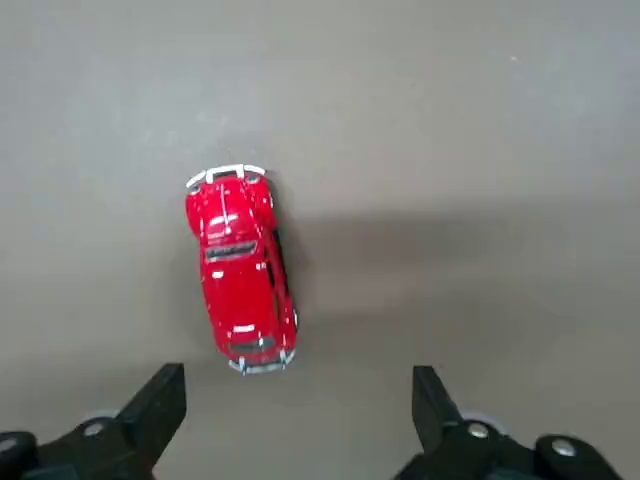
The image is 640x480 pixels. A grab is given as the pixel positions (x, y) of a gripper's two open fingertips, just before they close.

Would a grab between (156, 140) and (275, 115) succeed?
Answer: No

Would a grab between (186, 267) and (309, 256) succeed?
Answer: Yes

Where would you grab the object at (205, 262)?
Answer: [[191, 283], [303, 262]]

